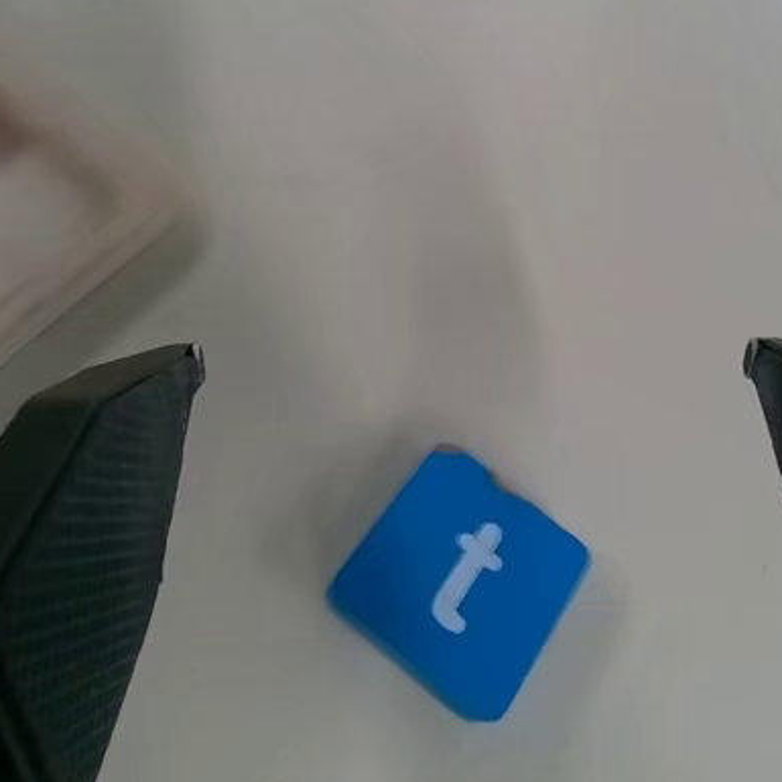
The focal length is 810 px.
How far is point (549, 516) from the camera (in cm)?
14.2
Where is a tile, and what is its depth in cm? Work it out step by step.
Location: (462, 581)
Endpoints: (402, 668), (529, 502)
Apparent size = √((529 - 402)² + (668 - 502)²) = 209 px
True size ≈ 3.4 cm
Distance from the camera = focal length · true size / apparent size = 810 · 3.4 / 209 = 13.2 cm
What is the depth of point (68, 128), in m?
0.154
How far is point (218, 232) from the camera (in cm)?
15.3
